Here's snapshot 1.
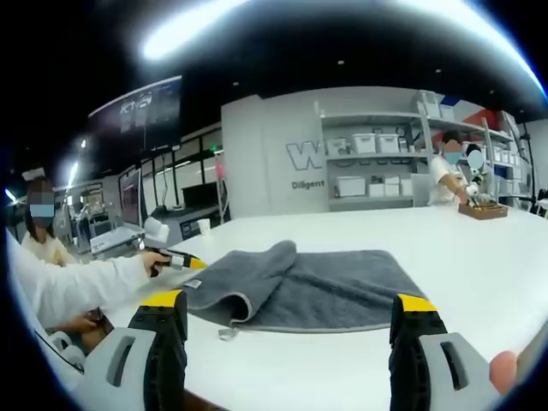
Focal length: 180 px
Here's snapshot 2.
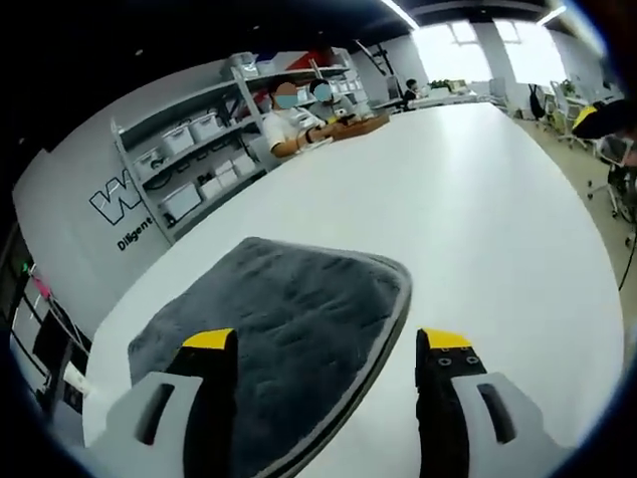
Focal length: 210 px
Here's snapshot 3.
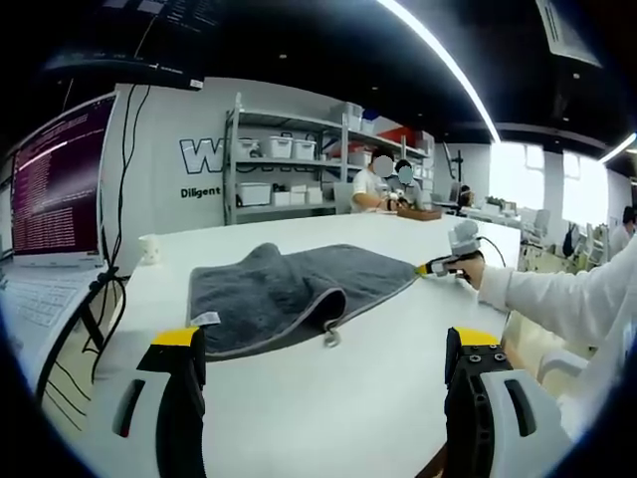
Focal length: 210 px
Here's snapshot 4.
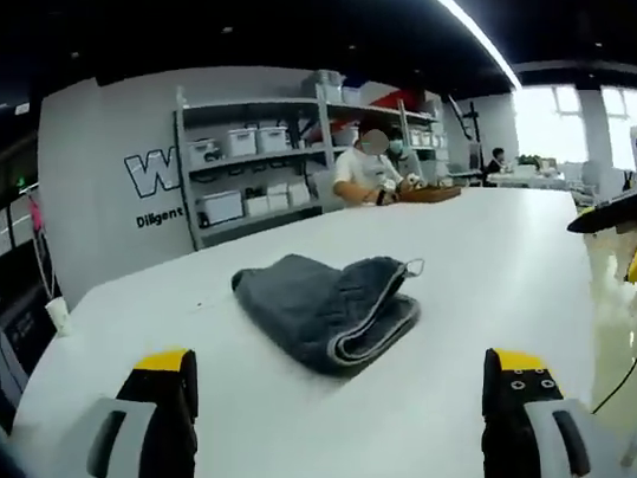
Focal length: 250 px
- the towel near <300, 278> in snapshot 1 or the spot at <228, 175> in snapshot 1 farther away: The spot at <228, 175> in snapshot 1.
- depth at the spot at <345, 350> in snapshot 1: 0.19 metres.
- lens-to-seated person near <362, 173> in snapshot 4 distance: 1.63 metres.
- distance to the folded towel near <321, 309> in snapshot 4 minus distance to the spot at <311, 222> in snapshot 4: -0.89 metres.
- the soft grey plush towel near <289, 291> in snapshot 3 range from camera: 0.38 metres.
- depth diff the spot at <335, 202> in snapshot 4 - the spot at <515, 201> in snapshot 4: 1.00 metres.
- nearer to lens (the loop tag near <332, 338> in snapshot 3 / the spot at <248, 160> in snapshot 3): The loop tag near <332, 338> in snapshot 3.
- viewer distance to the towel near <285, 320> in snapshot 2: 0.19 metres.
